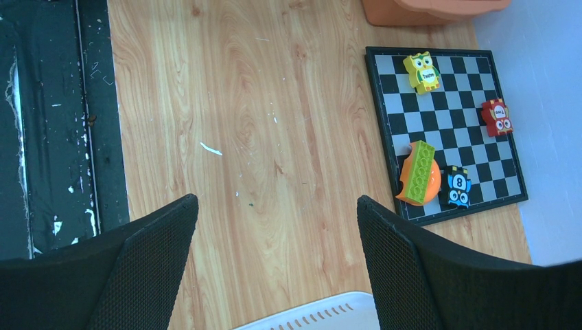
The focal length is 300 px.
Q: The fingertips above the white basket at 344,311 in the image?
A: yes
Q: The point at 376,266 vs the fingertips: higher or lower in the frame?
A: lower
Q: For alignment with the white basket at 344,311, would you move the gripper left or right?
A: right
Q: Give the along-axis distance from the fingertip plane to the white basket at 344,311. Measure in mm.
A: 31mm
